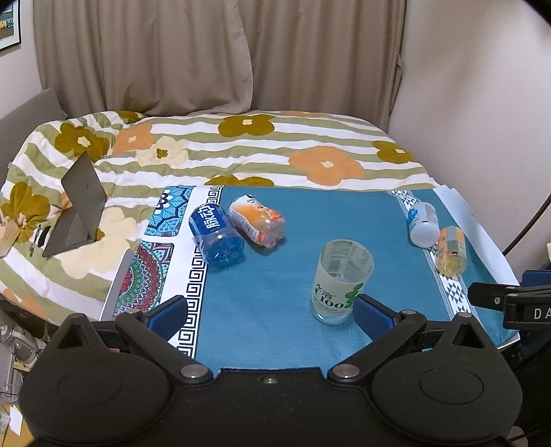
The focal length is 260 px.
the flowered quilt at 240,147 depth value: 101.4 cm
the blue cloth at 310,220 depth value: 47.4 cm
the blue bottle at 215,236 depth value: 35.7 cm
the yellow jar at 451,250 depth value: 36.2 cm
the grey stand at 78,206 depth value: 56.7 cm
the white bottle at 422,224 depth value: 40.4 cm
